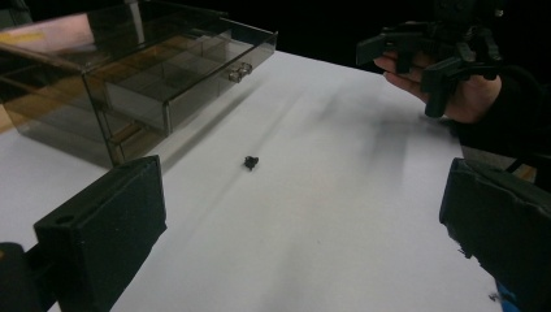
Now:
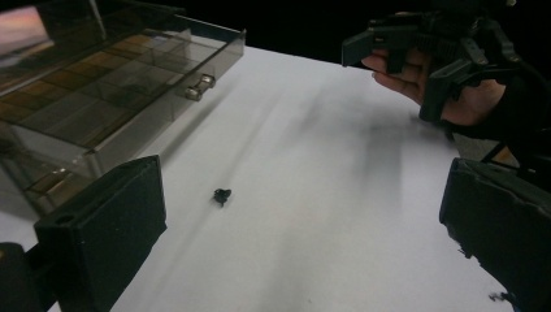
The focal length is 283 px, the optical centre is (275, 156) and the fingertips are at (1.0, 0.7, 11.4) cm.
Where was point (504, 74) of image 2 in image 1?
[488, 70]
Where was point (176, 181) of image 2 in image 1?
[213, 149]
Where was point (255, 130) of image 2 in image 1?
[280, 117]
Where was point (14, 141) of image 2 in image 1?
[105, 100]
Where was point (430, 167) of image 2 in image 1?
[432, 155]
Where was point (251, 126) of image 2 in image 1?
[277, 113]
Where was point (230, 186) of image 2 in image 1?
[257, 156]
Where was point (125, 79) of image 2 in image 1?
[181, 64]
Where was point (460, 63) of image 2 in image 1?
[452, 59]
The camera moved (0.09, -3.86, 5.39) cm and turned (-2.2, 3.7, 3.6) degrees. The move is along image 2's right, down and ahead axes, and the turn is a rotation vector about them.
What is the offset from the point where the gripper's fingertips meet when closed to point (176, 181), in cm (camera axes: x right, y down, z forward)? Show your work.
In image 1: (213, 149)
Lens distortion: small
With the camera's turn undone = (213, 149) rotated by (2.2, -3.7, -3.6) degrees = (193, 142)
Parallax in y = 142 - 181 = -39 px
Pixels from centre = 142 - 156 = -14 px
Depth = (focal length * move down - pixels from centre * move ahead) / parallax = (283 * (-3.86) - (-14) * 5.39) / (-39) = (-1092.38 - (-75.46)) / (-39) = -1016.92 / (-39) = 26.1 cm
Right of the camera = (x - centre x) * depth / focal length = (176 - 275) * 26.1 / 283 = -9.1 cm
Down from the camera = (y - centre y) * depth / focal length = (181 - 156) * 26.1 / 283 = 2.3 cm
Offset = (right, down, depth) - fingertips = (-9.1, 2.3, 26.1) - (1.0, 0.7, 11.4) = (-10.1, 1.6, 14.7) cm
Would the fingertips close on that exact spot? no
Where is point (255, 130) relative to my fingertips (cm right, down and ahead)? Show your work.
In image 1: (280, 117)
Lens distortion: small
With the camera's turn undone = (280, 117) rotated by (2.2, -3.7, -3.6) degrees = (259, 106)
Parallax in y = 106 - 130 = -24 px
Pixels from centre = 106 - 156 = -50 px
Depth = (focal length * move down - pixels from centre * move ahead) / parallax = (283 * (-3.86) - (-50) * 5.39) / (-24) = (-1092.38 - (-269.5)) / (-24) = -822.88 / (-24) = 34.3 cm
Right of the camera = (x - centre x) * depth / focal length = (255 - 275) * 34.3 / 283 = -2.4 cm
Down from the camera = (y - centre y) * depth / focal length = (130 - 156) * 34.3 / 283 = -3.2 cm
Offset = (right, down, depth) - fingertips = (-2.4, -3.2, 34.3) - (1.0, 0.7, 11.4) = (-3.4, -3.9, 22.9) cm
Would the fingertips close on that exact spot? no
